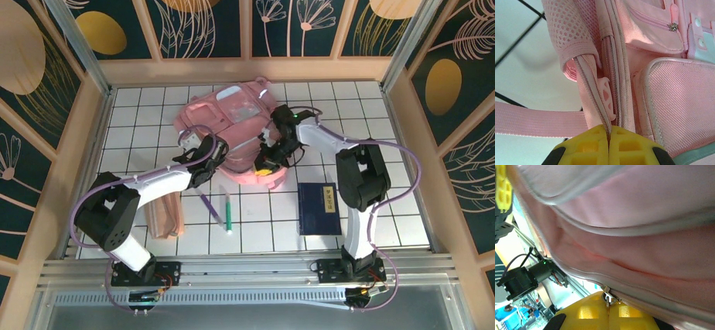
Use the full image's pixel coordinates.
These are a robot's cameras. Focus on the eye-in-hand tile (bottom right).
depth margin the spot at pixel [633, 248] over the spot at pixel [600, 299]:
31 mm.
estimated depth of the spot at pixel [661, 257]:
98 mm.
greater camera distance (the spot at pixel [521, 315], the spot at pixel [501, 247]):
The spot at pixel [521, 315].
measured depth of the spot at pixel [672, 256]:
96 mm.
